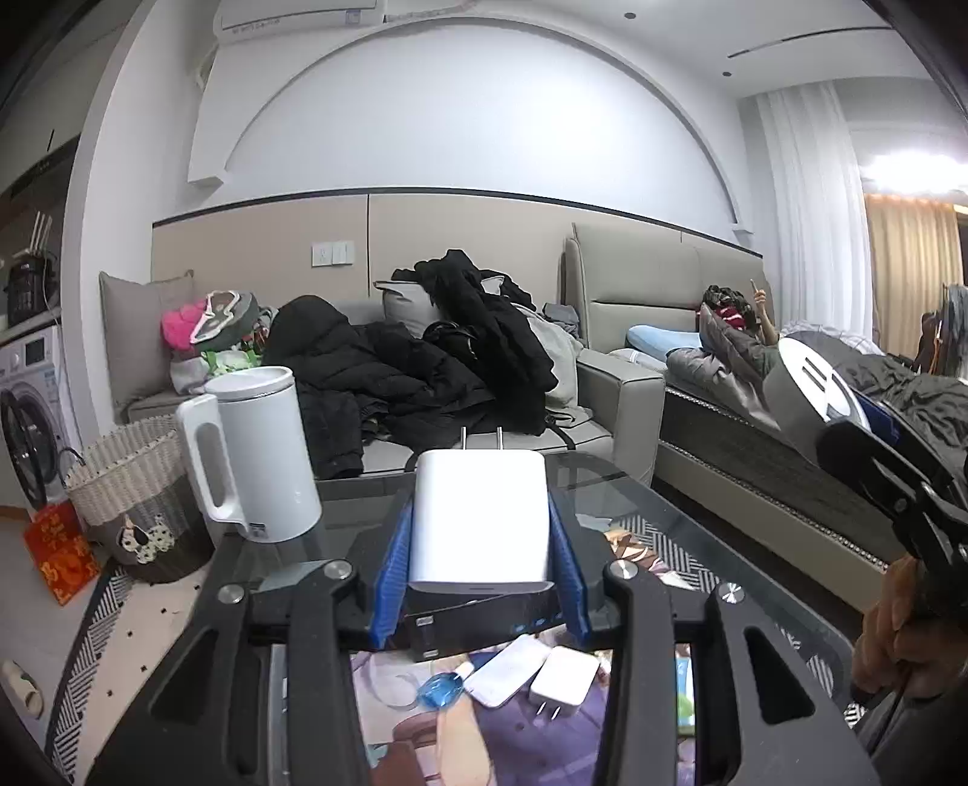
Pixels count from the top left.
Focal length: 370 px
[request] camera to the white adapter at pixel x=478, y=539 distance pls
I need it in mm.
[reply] 98 millimeters
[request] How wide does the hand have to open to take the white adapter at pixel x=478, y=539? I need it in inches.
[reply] 1.5 inches
